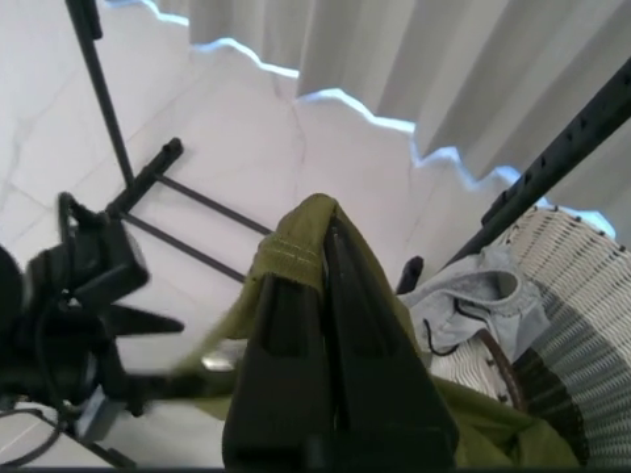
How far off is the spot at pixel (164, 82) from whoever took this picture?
4.3 feet

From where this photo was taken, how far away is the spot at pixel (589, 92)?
3.4 feet

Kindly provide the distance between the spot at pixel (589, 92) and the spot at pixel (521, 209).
2.1 feet

